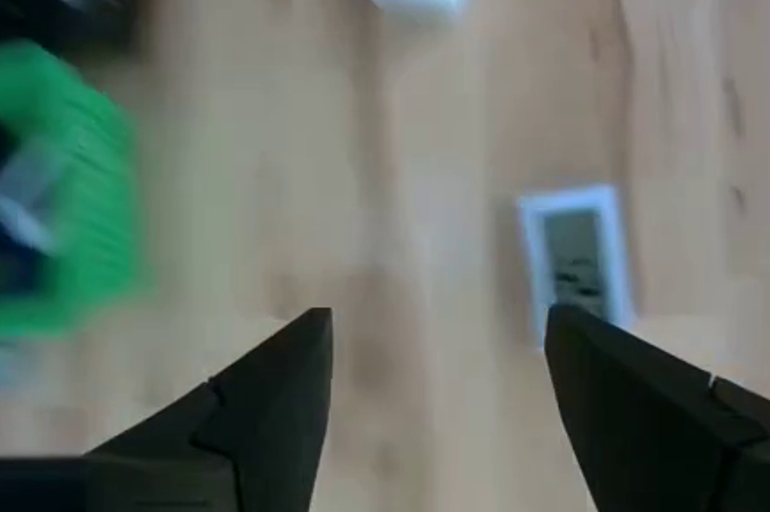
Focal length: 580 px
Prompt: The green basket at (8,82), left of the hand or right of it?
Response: Left

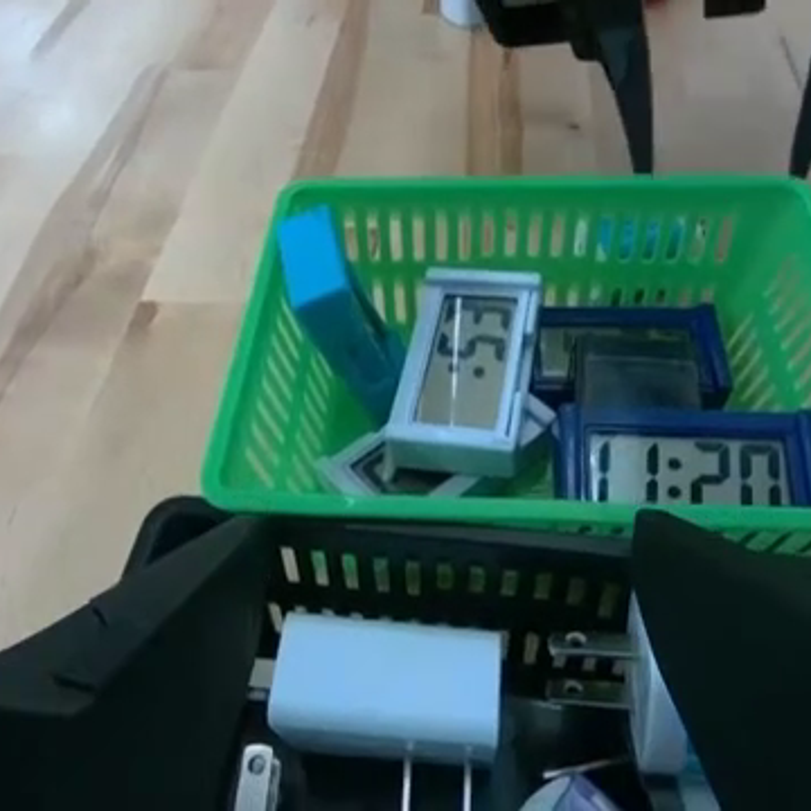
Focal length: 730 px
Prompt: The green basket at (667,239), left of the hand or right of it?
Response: Right

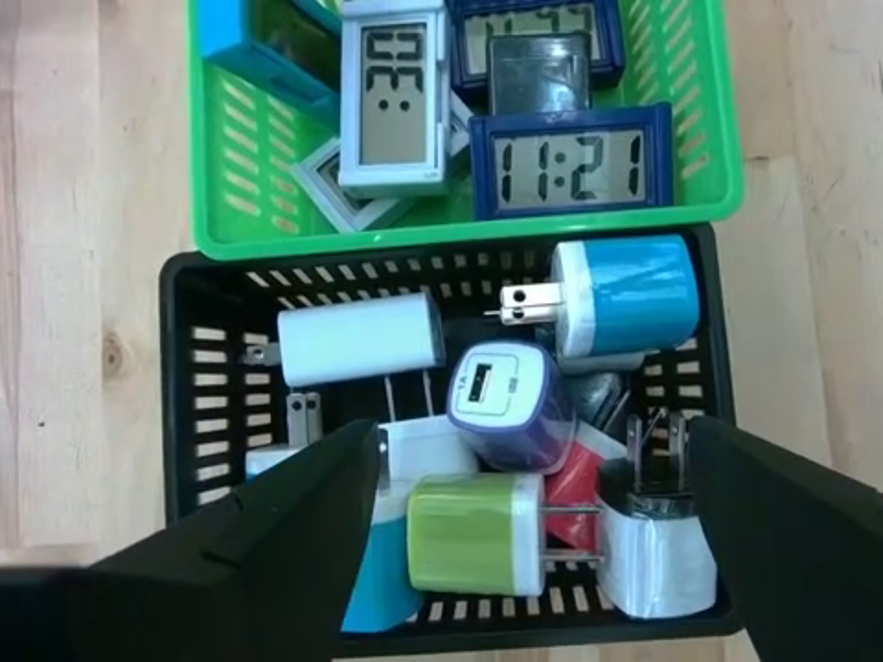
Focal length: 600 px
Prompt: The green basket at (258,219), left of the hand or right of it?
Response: Left

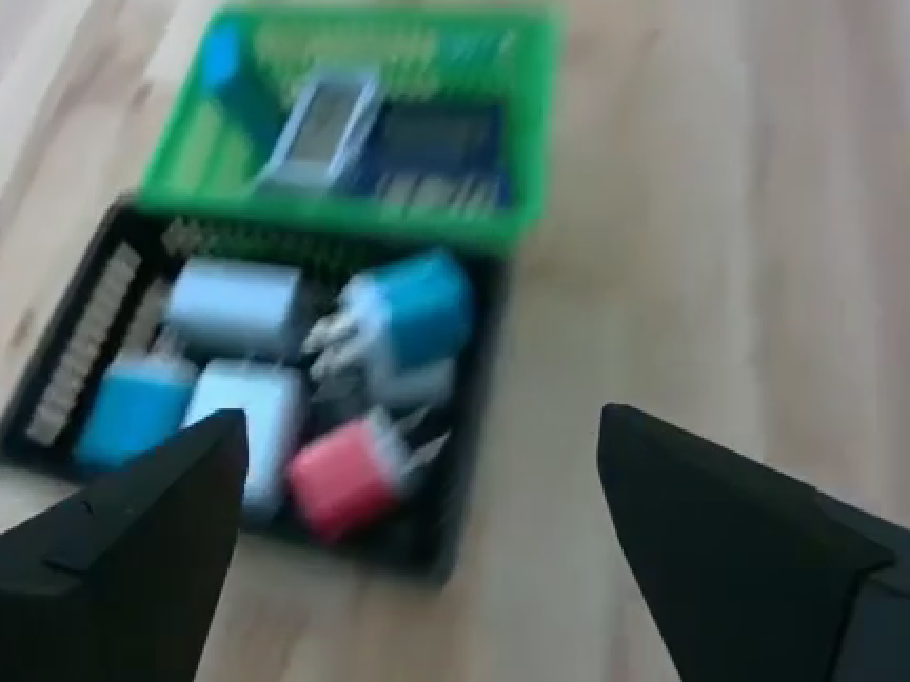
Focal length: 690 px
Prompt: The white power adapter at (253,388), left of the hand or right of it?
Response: Left

